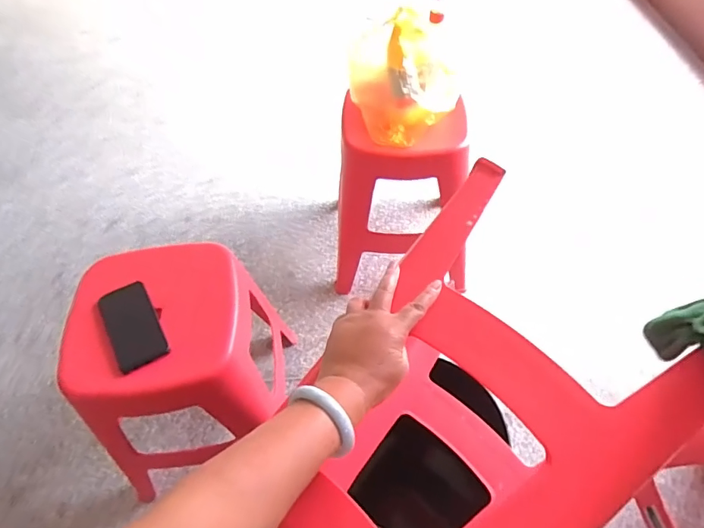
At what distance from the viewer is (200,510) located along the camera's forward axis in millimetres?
305

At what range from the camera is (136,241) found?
1.45m

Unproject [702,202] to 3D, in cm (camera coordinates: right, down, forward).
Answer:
(120.8, -21.0, 163.3)

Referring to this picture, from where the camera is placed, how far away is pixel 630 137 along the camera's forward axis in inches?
75.32

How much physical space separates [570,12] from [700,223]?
1.32 m

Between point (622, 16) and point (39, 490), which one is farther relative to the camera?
point (622, 16)

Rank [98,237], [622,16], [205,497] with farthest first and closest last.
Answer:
[622,16], [98,237], [205,497]

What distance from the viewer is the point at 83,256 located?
1434 millimetres

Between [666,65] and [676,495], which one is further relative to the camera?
[666,65]

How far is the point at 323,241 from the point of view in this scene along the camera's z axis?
140.6 cm

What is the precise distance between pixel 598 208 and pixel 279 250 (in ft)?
4.05

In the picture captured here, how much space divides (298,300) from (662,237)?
1284 millimetres

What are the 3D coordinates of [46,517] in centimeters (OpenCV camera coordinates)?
(-65.8, 54.5, 102.2)

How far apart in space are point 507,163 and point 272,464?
185.8cm

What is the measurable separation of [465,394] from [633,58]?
6.696 feet

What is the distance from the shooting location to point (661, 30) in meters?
2.07

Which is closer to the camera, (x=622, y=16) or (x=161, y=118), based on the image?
(x=161, y=118)

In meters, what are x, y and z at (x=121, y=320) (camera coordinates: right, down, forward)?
(-0.370, 0.091, 0.759)

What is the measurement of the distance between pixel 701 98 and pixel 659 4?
0.55 meters

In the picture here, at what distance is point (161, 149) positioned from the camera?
1.58 metres

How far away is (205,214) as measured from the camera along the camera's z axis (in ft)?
4.80

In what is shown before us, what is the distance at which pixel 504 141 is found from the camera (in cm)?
203.8

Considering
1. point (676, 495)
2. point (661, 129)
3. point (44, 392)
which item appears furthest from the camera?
point (661, 129)
